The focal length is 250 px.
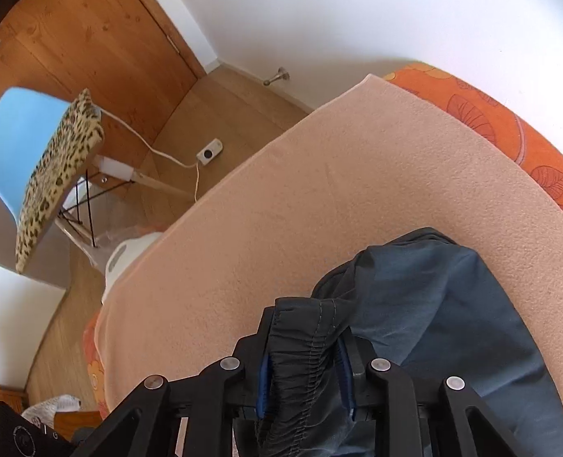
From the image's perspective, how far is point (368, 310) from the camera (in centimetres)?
11.0

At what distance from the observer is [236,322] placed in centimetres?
18.8

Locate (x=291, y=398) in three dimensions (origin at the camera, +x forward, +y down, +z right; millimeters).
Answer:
(78, 62, 3)

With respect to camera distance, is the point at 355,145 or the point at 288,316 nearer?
the point at 288,316

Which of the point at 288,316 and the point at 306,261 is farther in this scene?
the point at 306,261

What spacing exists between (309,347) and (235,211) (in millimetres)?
168

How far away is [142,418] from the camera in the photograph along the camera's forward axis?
4.4 centimetres

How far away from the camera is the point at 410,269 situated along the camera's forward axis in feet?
0.386

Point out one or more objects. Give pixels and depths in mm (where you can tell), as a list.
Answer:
- orange bedcover [523,130]
- waistband [305,359]: 83 mm

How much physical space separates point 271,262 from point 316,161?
101mm

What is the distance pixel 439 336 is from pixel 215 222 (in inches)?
8.17

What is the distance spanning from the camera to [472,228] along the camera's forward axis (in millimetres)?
154

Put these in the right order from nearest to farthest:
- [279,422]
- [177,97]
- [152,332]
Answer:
[279,422], [152,332], [177,97]

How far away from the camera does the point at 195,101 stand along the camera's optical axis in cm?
100.6

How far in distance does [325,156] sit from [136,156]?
3.627 ft

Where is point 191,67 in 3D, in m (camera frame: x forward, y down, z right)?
(0.980, -0.776, -0.443)

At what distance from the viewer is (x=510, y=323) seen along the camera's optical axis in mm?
103

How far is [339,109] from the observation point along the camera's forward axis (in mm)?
251
